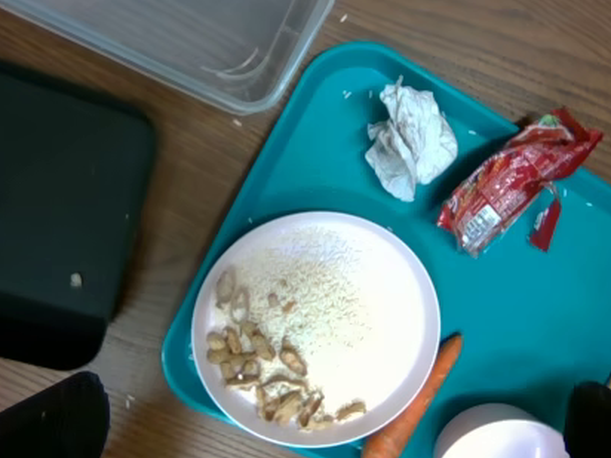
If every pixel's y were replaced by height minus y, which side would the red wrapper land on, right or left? right
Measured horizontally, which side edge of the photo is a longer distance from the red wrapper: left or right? left
